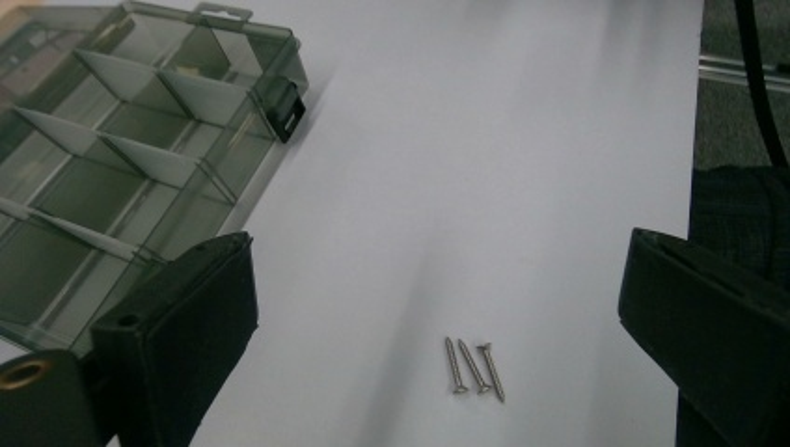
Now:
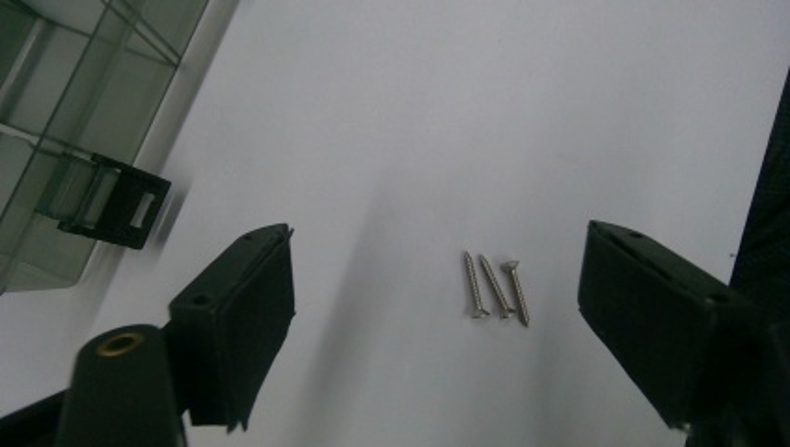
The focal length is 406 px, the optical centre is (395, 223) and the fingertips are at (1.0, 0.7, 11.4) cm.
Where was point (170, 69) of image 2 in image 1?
[228, 208]
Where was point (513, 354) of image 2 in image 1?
[492, 428]
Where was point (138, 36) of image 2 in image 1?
[213, 185]
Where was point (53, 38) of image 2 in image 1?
[152, 193]
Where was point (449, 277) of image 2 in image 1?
[432, 358]
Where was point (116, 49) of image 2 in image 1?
[195, 196]
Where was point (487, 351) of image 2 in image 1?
[468, 424]
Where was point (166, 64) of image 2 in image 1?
[227, 204]
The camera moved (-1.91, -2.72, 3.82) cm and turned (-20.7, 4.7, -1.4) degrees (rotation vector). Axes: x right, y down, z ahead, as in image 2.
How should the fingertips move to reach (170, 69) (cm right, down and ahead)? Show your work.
Match in image 1: (228, 208)
Lens distortion: small
With the camera's turn undone = (228, 208) rotated by (20.7, -4.7, 1.4) degrees = (173, 43)
Parallax in y = 43 − 69 = -26 px
Pixels from centre = 43 − 223 = -180 px
Depth = (focal length × move down − pixels from centre × move ahead) / parallax = (406 × (-2.72) − (-180) × 3.82) / (-26) = (-1104.32 − (-687.6)) / (-26) = -416.72 / (-26) = 16.0 cm
Right of the camera = (x − centre x) × depth / focal length = (170 − 395) × 16.0 / 406 = -8.9 cm
Down from the camera = (y − centre y) × depth / focal length = (69 − 223) × 16.0 / 406 = -6.1 cm
From the fingertips = (right, down, depth) − fingertips = (-8.9, -6.1, 16.0) − (1.0, 0.7, 11.4) = (-9.9, -6.8, 4.6) cm
Between the fingers? no
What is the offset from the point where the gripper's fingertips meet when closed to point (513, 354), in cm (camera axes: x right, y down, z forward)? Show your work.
Match in image 1: (492, 428)
Lens distortion: small
With the camera's turn undone = (492, 428) rotated by (20.7, -4.7, 1.4) degrees = (446, 266)
Parallax in y = 266 − 354 = -88 px
Pixels from centre = 266 − 223 = 43 px
Depth = (focal length × move down − pixels from centre × move ahead) / parallax = (406 × (-2.72) − 43 × 3.82) / (-88) = (-1104.32 − 164.26) / (-88) = -1268.58 / (-88) = 14.4 cm
Right of the camera = (x − centre x) × depth / focal length = (513 − 395) × 14.4 / 406 = 4.2 cm
Down from the camera = (y − centre y) × depth / focal length = (354 − 223) × 14.4 / 406 = 4.6 cm
From the fingertips = (right, down, depth) − fingertips = (4.2, 4.6, 14.4) − (1.0, 0.7, 11.4) = (3.2, 3.9, 3.0) cm
Between the fingers? no
